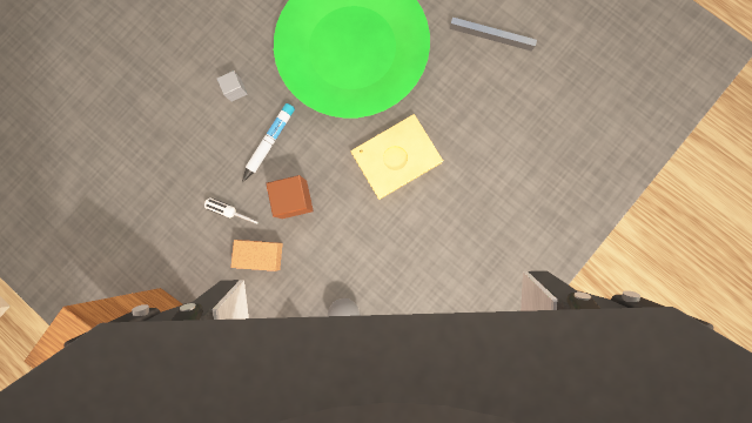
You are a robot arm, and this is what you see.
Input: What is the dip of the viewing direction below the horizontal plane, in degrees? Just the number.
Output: 84
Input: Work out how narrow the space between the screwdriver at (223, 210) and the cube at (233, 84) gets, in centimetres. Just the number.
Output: 13.5
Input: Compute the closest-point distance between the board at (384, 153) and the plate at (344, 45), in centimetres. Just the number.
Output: 2.3
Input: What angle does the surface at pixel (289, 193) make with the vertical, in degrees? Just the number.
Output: 90
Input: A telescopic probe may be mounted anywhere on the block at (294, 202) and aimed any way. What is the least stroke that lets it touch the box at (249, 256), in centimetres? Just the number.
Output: 3.1
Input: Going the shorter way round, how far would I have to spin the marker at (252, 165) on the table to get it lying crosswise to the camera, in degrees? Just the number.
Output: 59
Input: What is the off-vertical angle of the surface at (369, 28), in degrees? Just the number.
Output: 90
